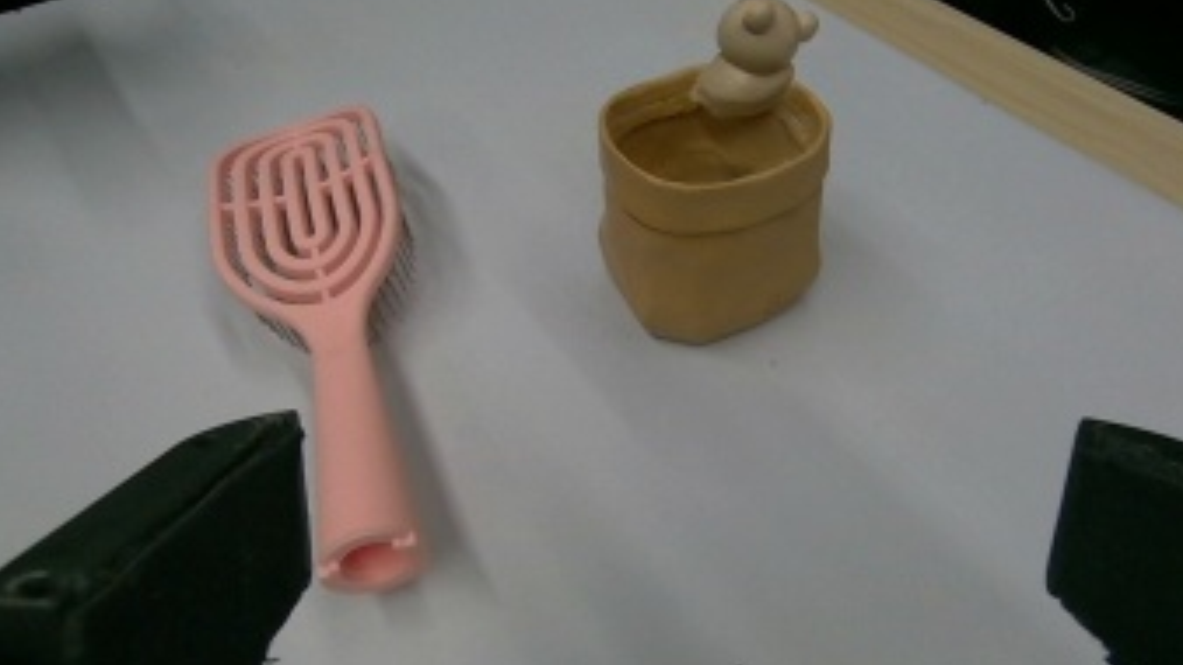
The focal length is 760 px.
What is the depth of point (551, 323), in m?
0.302
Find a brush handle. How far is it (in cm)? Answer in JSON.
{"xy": [369, 537], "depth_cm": 21.3}
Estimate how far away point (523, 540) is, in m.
0.249
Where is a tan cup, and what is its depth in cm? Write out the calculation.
Pixel: (698, 208)
Endpoints: (607, 198), (817, 215)
Span in the image = √((817 - 607)² + (215 - 198)²) = 211 px
Actual span ≈ 7.2 cm
Depth = focal length · actual span / span in the image = 760 · 7.2 / 211 = 25.9 cm
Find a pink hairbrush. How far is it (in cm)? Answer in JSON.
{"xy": [306, 204], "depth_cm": 30.5}
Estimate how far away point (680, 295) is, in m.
0.270
